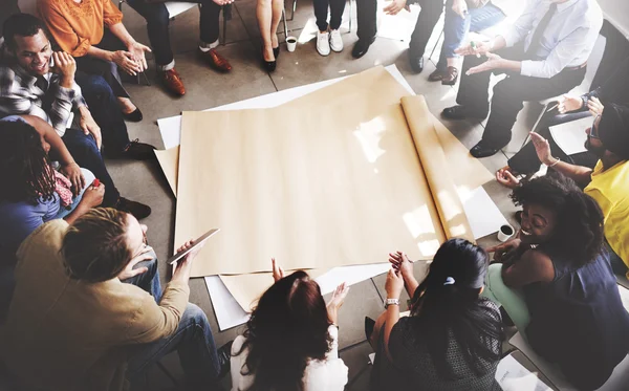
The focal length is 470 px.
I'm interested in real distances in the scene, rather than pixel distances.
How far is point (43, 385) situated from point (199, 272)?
0.98 metres

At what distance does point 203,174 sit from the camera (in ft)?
9.46

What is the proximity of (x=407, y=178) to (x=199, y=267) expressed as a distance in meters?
1.35

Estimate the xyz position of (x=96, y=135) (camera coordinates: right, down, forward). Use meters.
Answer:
(-1.22, -0.33, 2.61)

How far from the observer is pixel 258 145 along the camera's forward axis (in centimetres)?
304

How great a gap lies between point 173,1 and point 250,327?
2.54 meters

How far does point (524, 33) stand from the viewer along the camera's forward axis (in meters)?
2.92

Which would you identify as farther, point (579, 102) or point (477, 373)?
point (579, 102)

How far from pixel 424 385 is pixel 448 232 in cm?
119

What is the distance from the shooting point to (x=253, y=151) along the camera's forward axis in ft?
9.85

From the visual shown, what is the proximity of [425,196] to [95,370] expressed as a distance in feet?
6.42

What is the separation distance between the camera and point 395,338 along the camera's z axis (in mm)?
1681

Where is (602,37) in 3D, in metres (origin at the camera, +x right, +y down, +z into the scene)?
(1.80, -0.99, 2.91)

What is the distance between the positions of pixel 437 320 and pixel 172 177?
75.1 inches

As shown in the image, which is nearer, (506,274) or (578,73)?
(506,274)

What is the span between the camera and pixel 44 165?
1965 mm

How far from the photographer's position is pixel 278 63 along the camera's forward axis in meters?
3.61

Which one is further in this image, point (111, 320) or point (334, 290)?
point (334, 290)

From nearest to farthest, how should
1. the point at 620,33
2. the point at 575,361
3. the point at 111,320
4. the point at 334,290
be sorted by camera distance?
the point at 111,320 → the point at 575,361 → the point at 334,290 → the point at 620,33

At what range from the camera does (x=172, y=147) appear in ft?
9.98

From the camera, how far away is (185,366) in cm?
204

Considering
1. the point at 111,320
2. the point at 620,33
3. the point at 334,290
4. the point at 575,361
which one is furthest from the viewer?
the point at 620,33

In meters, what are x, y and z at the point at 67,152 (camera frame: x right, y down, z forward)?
(-1.22, -0.21, 2.31)
